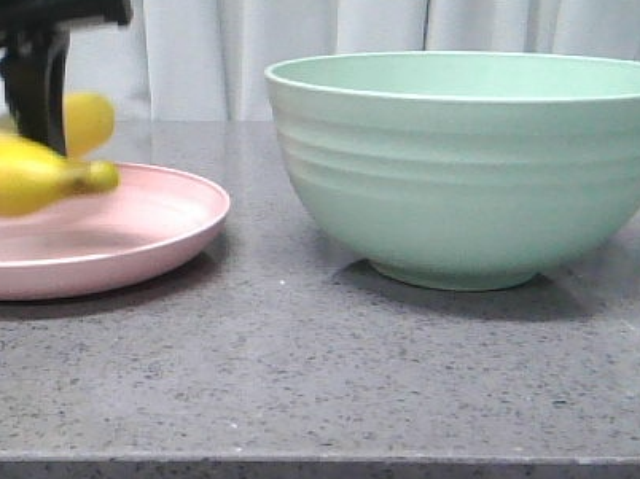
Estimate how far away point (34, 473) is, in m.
0.252
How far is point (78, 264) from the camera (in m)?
0.336
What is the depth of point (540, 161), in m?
0.301
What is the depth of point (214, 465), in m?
0.251
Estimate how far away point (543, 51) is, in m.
0.835
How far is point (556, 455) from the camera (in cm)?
25.0
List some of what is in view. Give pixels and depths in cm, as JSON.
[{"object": "green bowl", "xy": [435, 171], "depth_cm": 30.7}]
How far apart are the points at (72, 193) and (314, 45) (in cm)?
57.2
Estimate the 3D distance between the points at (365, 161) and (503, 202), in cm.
5.7
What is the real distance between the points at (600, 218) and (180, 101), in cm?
58.1
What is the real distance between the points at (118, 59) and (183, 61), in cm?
6.9
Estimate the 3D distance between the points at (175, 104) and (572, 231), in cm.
58.2
